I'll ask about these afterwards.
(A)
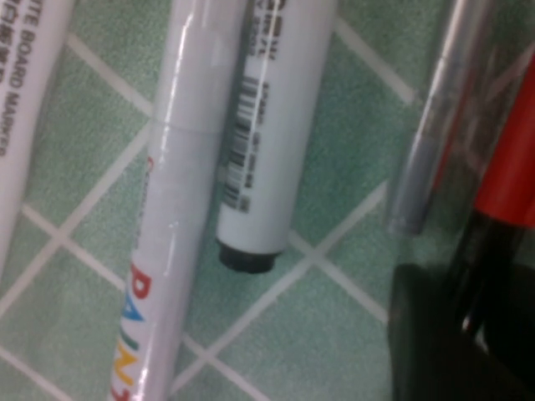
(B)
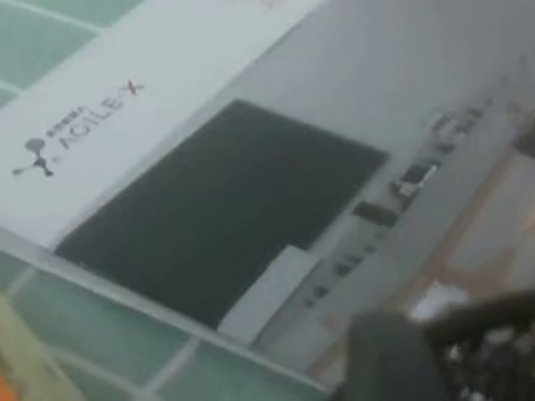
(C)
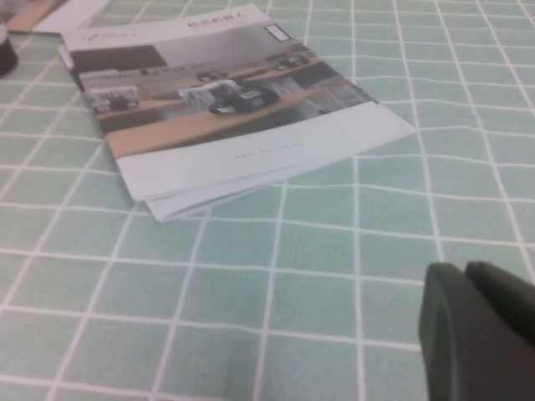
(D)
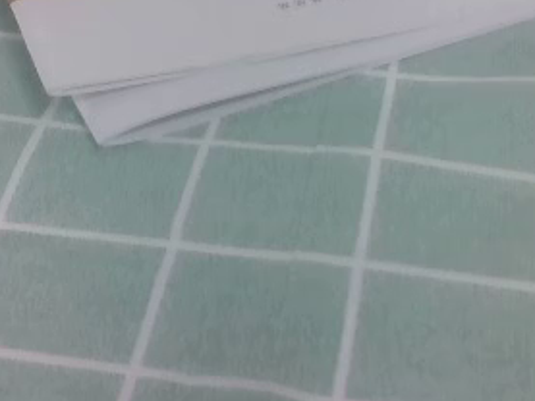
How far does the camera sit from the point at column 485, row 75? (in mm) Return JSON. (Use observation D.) {"estimate_mm": 344}
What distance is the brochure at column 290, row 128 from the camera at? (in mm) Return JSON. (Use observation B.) {"estimate_mm": 332}
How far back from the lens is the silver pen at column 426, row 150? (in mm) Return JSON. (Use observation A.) {"estimate_mm": 105}
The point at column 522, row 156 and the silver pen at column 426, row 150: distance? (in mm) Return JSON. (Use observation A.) {"estimate_mm": 18}
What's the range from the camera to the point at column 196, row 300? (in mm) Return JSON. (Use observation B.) {"estimate_mm": 284}
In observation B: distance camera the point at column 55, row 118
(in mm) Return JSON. {"estimate_mm": 338}
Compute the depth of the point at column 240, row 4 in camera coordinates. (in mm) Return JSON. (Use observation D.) {"estimate_mm": 363}
